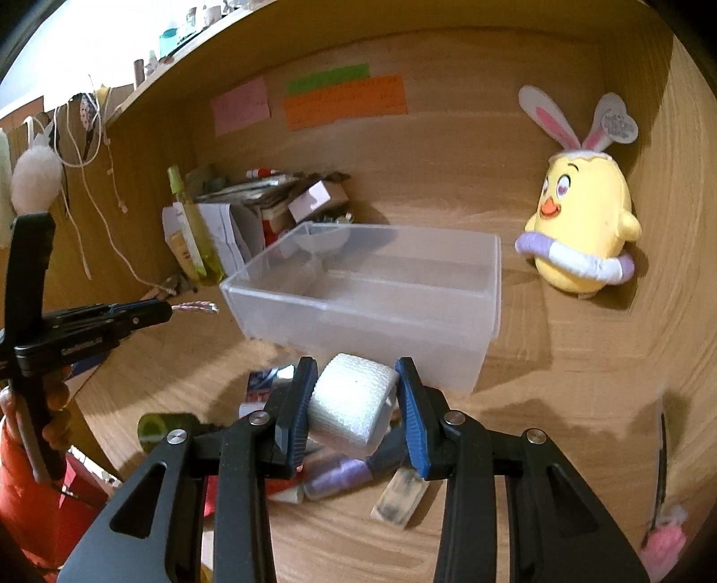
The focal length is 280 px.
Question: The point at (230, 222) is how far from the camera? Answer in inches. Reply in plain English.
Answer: Approximately 14.2 inches.

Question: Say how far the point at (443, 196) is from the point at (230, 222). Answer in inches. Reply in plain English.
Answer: Somewhere around 12.8 inches.

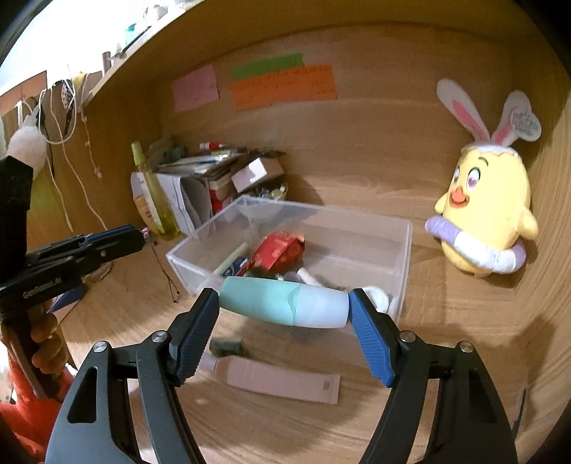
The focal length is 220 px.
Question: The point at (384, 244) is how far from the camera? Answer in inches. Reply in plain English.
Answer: Approximately 10.6 inches.

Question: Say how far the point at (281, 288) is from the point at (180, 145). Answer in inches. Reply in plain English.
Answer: Somewhere around 21.2 inches.

